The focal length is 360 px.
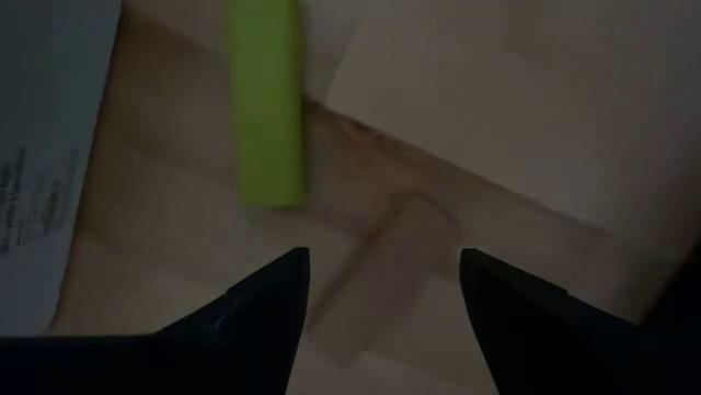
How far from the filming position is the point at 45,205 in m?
0.125

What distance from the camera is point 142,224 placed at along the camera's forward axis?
153mm

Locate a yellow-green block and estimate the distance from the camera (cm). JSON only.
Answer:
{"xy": [266, 104], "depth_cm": 12.6}

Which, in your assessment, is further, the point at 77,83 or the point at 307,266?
the point at 77,83

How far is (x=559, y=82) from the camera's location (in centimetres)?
13.6

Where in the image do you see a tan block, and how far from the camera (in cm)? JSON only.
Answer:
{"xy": [391, 251], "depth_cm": 15.5}

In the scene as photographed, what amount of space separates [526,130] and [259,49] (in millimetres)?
106

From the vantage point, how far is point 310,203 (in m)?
0.150

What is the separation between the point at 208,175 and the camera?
0.147 m

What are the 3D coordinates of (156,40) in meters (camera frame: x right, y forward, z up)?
(-0.075, 0.134, 0.061)

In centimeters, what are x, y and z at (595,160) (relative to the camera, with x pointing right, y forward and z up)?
(9.8, 14.3, 1.6)

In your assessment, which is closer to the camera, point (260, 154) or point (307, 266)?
point (307, 266)

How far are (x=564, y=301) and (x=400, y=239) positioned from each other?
0.281 feet

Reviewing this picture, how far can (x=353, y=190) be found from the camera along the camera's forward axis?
0.487 ft

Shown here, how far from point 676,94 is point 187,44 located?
0.620 feet

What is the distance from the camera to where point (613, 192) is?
0.479ft

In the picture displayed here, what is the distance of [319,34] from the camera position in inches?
5.26

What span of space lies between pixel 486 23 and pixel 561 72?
1.37 inches

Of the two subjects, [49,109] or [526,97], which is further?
[526,97]
